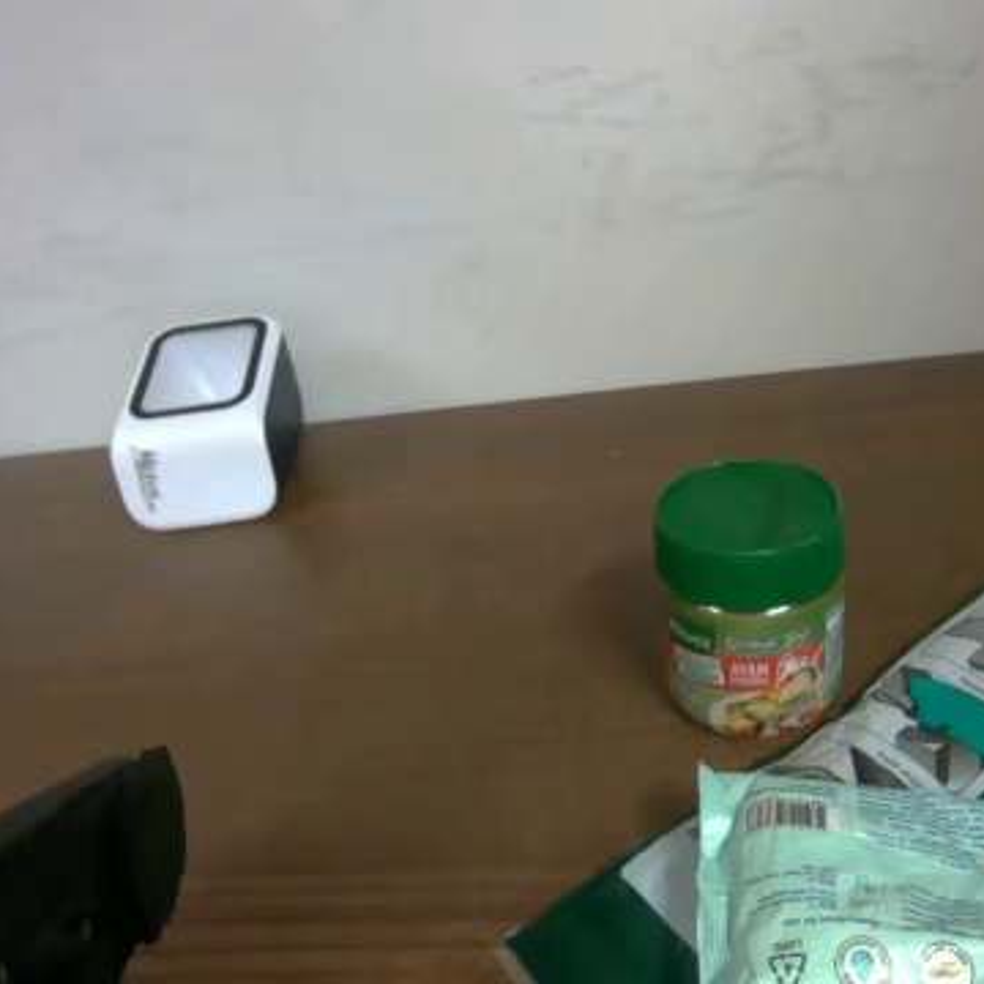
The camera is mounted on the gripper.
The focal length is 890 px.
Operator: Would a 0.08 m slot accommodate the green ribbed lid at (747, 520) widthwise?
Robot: Yes
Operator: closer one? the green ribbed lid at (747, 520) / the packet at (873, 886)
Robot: The packet
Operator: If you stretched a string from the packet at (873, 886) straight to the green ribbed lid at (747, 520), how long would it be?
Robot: ~120 mm
